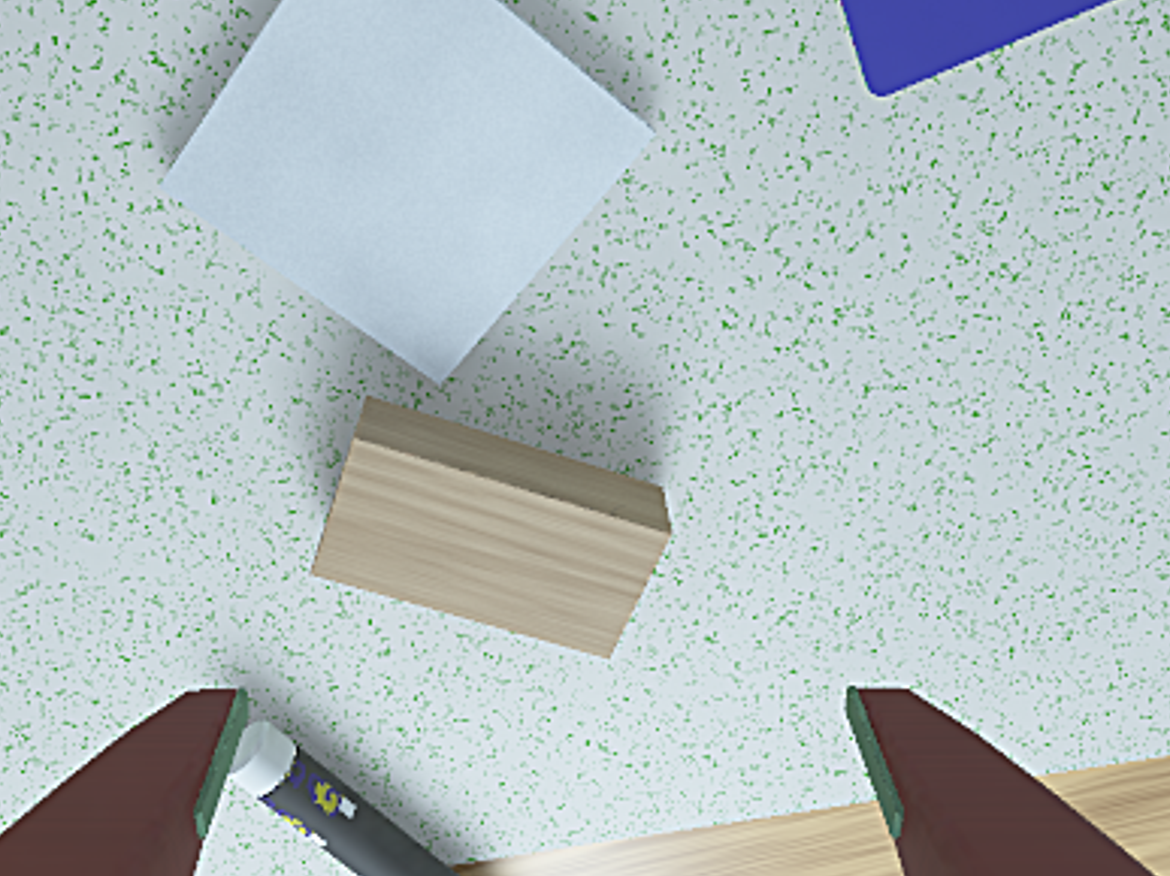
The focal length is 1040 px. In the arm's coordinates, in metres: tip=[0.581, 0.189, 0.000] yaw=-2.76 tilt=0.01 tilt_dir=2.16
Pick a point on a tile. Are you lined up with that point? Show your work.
Tile: at (403, 143)
Spot straight below the gripper: (541, 390)
Error right in the image ≈ -0.024 m
Error up in the image ≈ 0.053 m
Image right, in the arm's axes = (cos(yaw), sin(yaw)) = (cos(-2.76), sin(-2.76)) = (-0.928, -0.372)
Image up, in the arm's axes = (-sin(yaw), cos(yaw)) = (0.372, -0.928)
Move = error right · image right + error up · image up = -0.024 · (-0.928, -0.372) + 0.053 · (0.372, -0.928) = (0.042, -0.040) m
Goal = tip + move = (0.581, 0.189) + (0.042, -0.040) = (0.623, 0.149) m
Length of the move = √(0.042² + (-0.040)²) = 0.058 m
Lined up (within 0.02 m)? 0.058 ≥ 0.02, so no
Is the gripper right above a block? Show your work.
Block: at (491, 530)
Spot straight below the gripper: (541, 390)
Error right in the image ≈ -0.010 m
Error up in the image ≈ -0.022 m
Image right, in the arm's axes = (cos(yaw), sin(yaw)) = (cos(-2.76), sin(-2.76)) = (-0.928, -0.372)
Image up, in the arm's axes = (-sin(yaw), cos(yaw)) = (0.372, -0.928)
Move = error right · image right + error up · image up = -0.010 · (-0.928, -0.372) + (-0.022) · (0.372, -0.928) = (0.001, 0.024) m
Goal = tip + move = (0.581, 0.189) + (0.001, 0.024) = (0.582, 0.213) m
Length of the move = √(0.001² + 0.024²) = 0.024 m
Lined up (within 0.02 m)? 0.024 ≥ 0.02, so no
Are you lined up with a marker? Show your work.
Marker: at (373, 847)
Spot straight below the gripper: (541, 390)
Error right in the image ≈ -0.042 m
Error up in the image ≈ -0.118 m
Image right, in the arm's axes = (cos(yaw), sin(yaw)) = (cos(-2.76), sin(-2.76)) = (-0.928, -0.372)
Image up, in the arm's axes = (-sin(yaw), cos(yaw)) = (0.372, -0.928)
Move = error right · image right + error up · image up = -0.042 · (-0.928, -0.372) + (-0.118) · (0.372, -0.928) = (-0.005, 0.125) m
Goal = tip + move = (0.581, 0.189) + (-0.005, 0.125) = (0.576, 0.314) m
Length of the move = √((-0.005)² + 0.125²) = 0.125 m
Lined up (within 0.02 m)? 0.125 ≥ 0.02, so no
